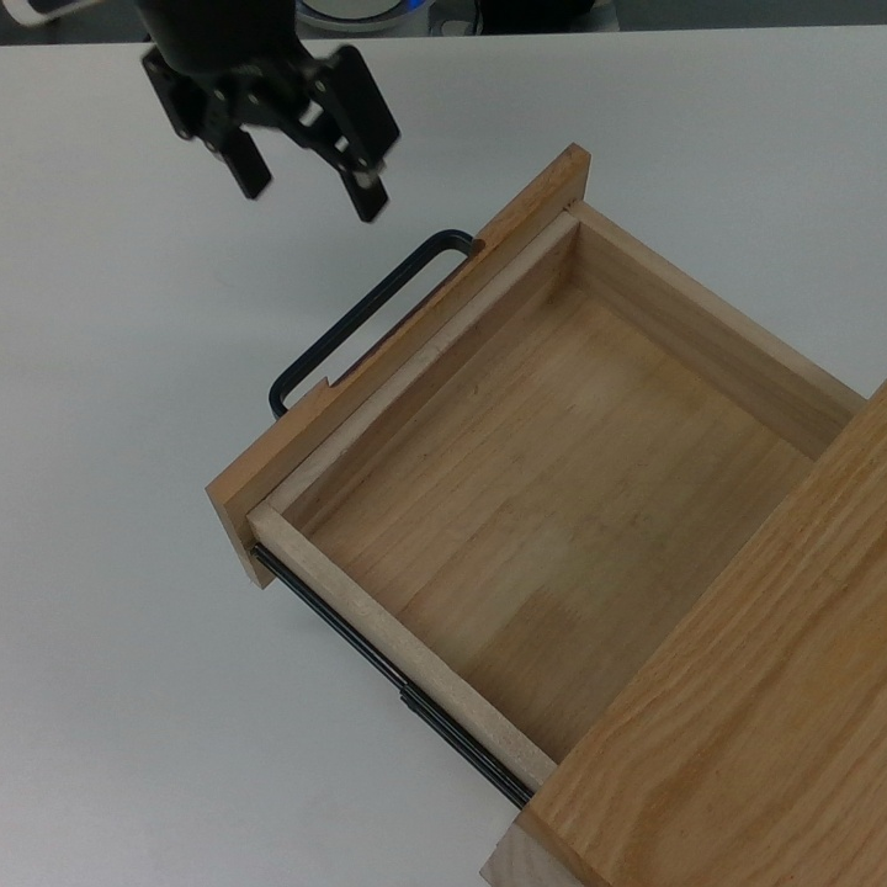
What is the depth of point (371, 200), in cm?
62.1
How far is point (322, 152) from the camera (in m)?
0.597
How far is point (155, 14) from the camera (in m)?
0.530
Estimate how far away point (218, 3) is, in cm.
52.4
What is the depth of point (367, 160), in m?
0.583
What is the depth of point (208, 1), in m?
0.522
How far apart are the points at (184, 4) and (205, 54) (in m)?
0.028
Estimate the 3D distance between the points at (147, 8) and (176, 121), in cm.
12.0
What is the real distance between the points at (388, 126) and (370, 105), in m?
0.018
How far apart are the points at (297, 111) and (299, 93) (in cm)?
1.6
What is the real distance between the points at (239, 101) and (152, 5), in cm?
8.3
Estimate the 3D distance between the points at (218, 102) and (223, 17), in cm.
7.1
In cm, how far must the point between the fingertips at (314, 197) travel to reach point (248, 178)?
4.6
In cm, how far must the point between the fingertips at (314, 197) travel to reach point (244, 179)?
4.7
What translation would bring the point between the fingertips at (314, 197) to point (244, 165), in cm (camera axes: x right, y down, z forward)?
-4.3, -2.1, 0.5
